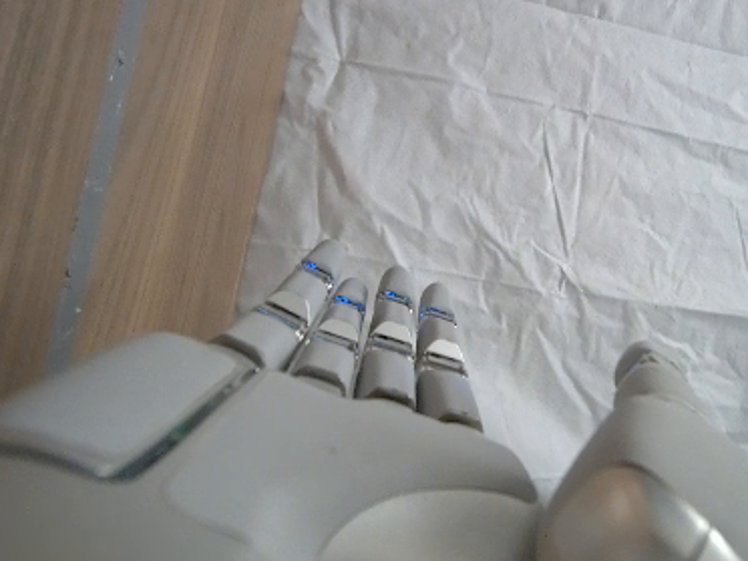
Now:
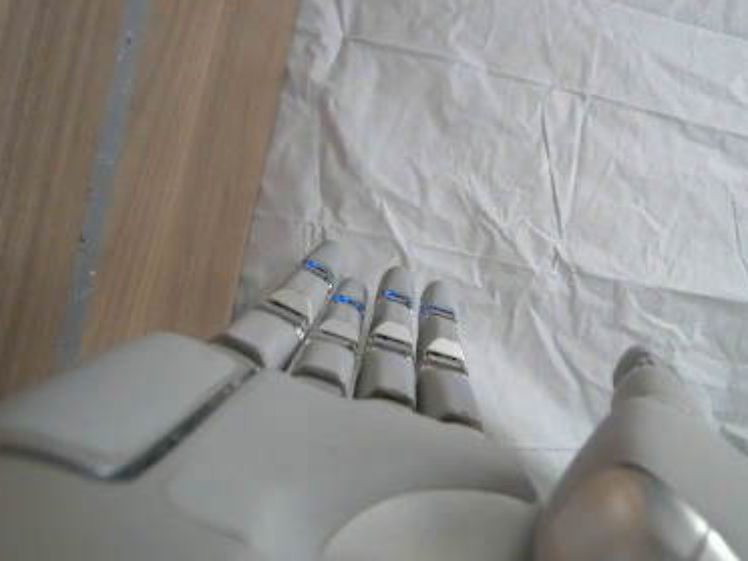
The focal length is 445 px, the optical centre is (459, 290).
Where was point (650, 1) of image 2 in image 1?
[647, 20]
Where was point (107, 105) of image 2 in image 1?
[96, 129]
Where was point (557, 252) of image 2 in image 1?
[564, 272]
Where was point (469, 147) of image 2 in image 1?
[471, 168]
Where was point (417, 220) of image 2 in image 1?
[419, 244]
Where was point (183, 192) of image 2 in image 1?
[177, 220]
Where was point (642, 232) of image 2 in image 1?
[648, 250]
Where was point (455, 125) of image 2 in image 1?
[456, 147]
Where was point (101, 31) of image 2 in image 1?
[90, 50]
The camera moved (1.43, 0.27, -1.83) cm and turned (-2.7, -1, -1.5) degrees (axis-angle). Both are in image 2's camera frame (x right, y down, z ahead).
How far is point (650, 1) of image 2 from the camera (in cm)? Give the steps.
Same point in image 1: (647, 20)
Lens distortion: small, but non-square pixels can throw off triangulation
Depth ~ 55.2 cm
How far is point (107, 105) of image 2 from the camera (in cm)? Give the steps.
Same point in image 1: (96, 129)
Lens distortion: small, but non-square pixels can throw off triangulation
Depth ~ 24.6 cm
